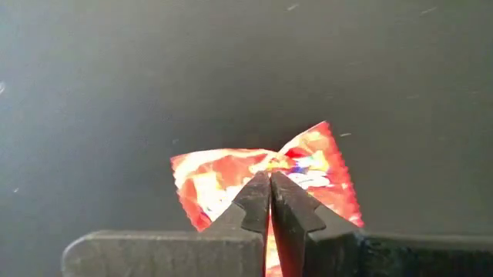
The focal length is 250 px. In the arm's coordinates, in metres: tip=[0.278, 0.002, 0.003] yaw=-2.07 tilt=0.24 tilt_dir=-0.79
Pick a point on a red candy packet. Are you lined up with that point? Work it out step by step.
Red candy packet: at (212, 173)
Where the gripper would land: (266, 175)
Gap right in the image: about -0.026 m
Gap up in the image: about 0.004 m
Image right, in the arm's axes = (cos(yaw), sin(yaw)) = (cos(-2.07), sin(-2.07)) = (-0.479, -0.878)
Image up, in the arm's axes = (-sin(yaw), cos(yaw)) = (0.878, -0.479)
Move = gap right * image right + gap up * image up = -0.026 * (-0.479, -0.878) + 0.004 * (0.878, -0.479) = (0.016, 0.021) m
Goal = tip + move = (0.278, 0.002) + (0.016, 0.021) = (0.294, 0.023) m
Length of the move = sqrt(0.016^2 + 0.021^2) = 0.026 m
Lined up (within 0.02 m)? 0.026 >= 0.02, so no
